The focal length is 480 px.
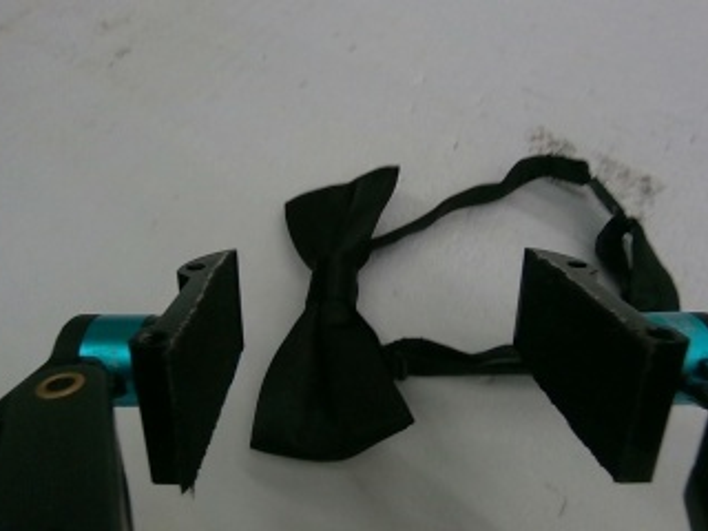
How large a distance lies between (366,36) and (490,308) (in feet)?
0.516

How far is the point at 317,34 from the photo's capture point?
0.248 meters

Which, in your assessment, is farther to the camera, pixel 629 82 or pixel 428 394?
pixel 629 82

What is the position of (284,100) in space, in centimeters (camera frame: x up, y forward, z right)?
(7.9, 22.7, -3.3)

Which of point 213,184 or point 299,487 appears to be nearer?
point 299,487

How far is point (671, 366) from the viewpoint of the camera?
0.070 m

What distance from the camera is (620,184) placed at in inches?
7.26

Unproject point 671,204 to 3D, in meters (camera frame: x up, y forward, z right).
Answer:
(0.022, 0.178, 0.114)

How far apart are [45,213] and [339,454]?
0.170 m

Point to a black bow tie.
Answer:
[335,332]

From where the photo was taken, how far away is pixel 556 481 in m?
0.137

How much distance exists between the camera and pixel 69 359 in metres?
0.072

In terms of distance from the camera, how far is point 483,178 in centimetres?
19.3

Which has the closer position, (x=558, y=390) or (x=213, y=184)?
(x=558, y=390)

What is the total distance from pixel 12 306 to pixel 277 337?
11.3 centimetres

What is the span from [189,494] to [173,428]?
9.2 cm

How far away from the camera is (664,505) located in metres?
0.132

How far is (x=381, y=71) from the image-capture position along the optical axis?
0.751ft
